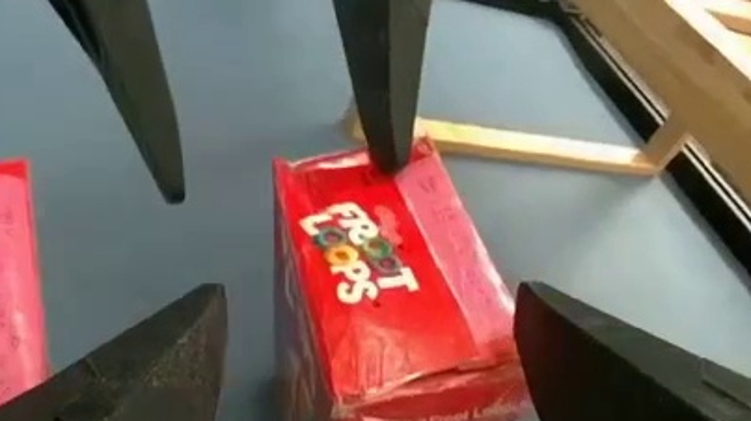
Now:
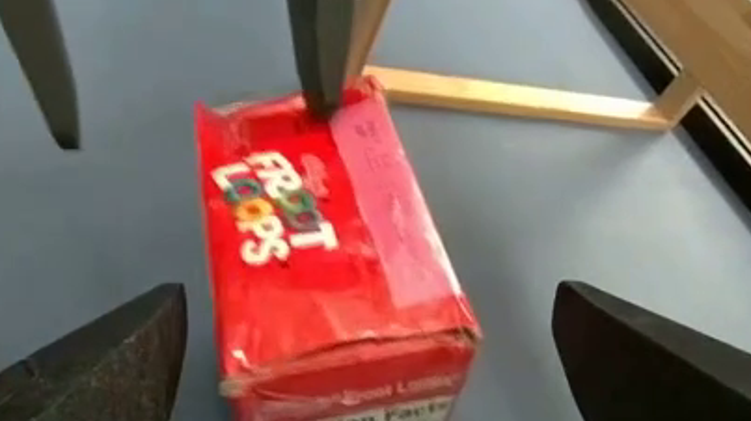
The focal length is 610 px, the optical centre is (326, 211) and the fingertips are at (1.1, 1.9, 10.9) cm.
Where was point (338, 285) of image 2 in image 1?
[422, 323]
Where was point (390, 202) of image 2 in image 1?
[457, 249]
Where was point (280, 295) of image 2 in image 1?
[374, 330]
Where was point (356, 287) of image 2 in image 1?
[438, 324]
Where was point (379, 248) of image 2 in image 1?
[453, 290]
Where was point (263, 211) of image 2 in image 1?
[351, 256]
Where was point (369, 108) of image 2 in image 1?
[429, 166]
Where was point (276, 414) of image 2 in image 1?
out of view
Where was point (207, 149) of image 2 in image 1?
[292, 200]
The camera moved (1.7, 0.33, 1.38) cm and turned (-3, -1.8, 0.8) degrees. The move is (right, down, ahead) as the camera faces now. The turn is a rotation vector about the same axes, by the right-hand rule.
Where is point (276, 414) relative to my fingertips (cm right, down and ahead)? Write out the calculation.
Same point in image 1: out of view, so can't triangulate
Depth ≈ 10.7 cm
Right of the camera = (x − centre x) × depth ÷ focal length = (276 − 326) × 10.7 ÷ 610 = -0.9 cm
Down from the camera = (y − centre y) × depth ÷ focal length = (414 − 211) × 10.7 ÷ 610 = 3.6 cm
Offset = (right, down, depth) − fingertips = (-0.9, 3.6, 10.7) − (1.1, 1.9, 10.9) = (-2.0, 1.7, -0.2) cm
Between the fingers? maybe
